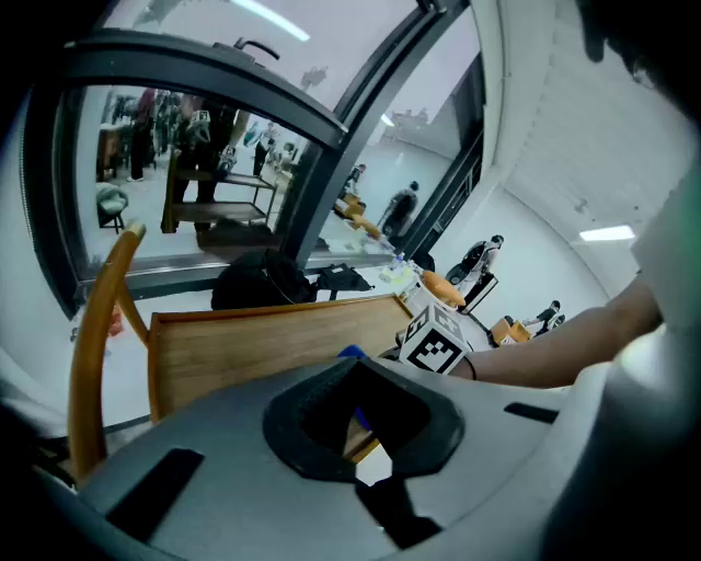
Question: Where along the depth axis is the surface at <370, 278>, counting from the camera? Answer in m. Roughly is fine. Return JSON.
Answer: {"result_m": 1.32}

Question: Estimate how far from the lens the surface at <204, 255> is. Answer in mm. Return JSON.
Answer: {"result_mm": 561}

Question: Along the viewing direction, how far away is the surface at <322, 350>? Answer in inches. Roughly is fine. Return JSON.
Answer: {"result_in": 12}

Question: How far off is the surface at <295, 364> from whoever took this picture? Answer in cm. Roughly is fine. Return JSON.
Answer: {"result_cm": 26}

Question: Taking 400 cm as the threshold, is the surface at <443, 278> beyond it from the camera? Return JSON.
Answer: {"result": false}

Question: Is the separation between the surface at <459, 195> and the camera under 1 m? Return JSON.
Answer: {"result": false}

